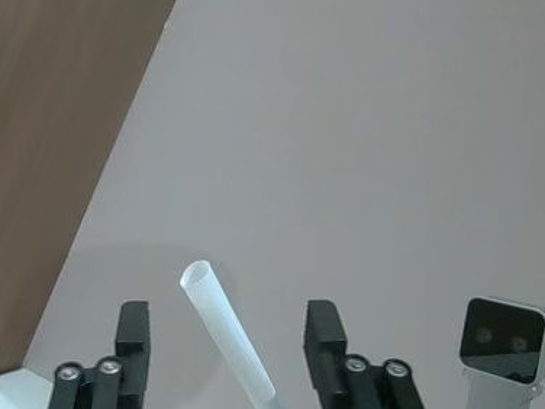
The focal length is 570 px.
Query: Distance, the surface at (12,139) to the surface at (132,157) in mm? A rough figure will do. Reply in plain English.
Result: The actual distance between the surface at (12,139) and the surface at (132,157) is close to 220 millimetres.
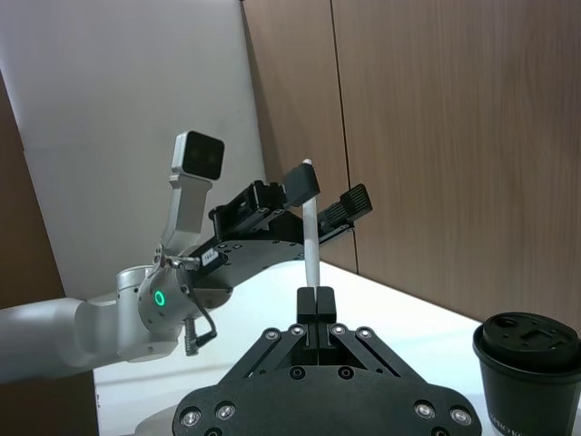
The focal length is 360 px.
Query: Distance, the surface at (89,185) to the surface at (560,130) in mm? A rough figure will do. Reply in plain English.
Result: The actual distance between the surface at (89,185) and the surface at (560,130) is close to 902 millimetres.
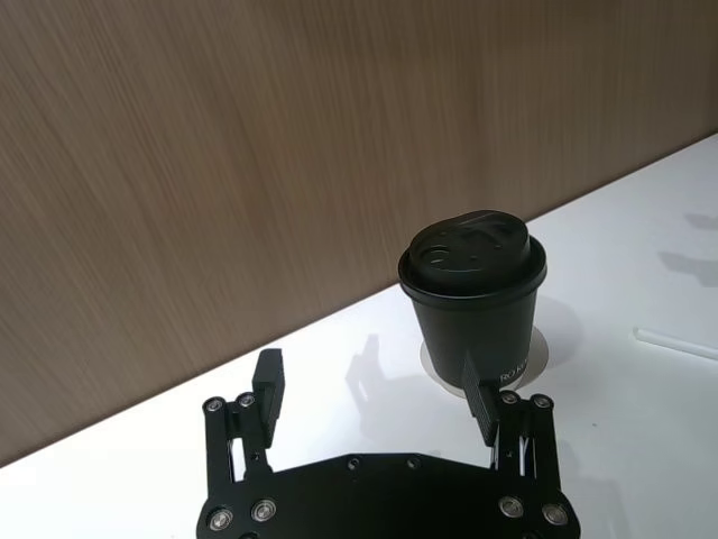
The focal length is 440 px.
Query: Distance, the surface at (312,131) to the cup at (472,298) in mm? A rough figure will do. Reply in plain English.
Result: The actual distance between the surface at (312,131) and the cup at (472,298) is close to 199 millimetres.
